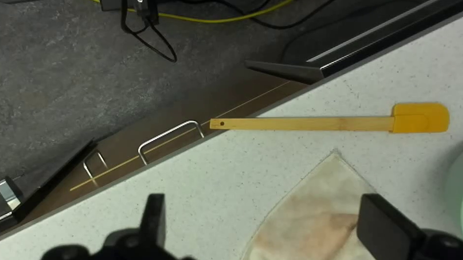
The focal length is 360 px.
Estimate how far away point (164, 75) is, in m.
1.241
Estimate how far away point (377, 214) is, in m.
0.143
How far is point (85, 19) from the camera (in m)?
1.190
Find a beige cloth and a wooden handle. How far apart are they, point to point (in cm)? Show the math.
Beige cloth: pixel (305, 250), depth ≈ 49.7 cm
Wooden handle: pixel (281, 123), depth ≈ 43.9 cm
Difference in the image plane ≈ 17.7 cm
Depth difference = 49.7 - 43.9 = 5.8 cm
Straight-line distance = √(difference in the image plane² + depth difference²) = √(17.7² + 5.8²) = 18.6 cm
